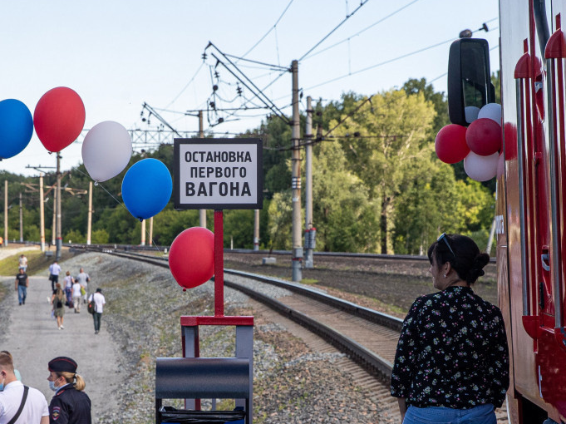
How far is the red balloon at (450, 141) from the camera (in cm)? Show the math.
Edges: (451, 123), (451, 163)
Real size ≈ 26.2 cm
Apparent size = 163 - 123 = 40 px
Focal length ≈ 1030 px
Distance = focal length · real size / apparent size = 1030 · 26.2 / 40 = 674.6 cm
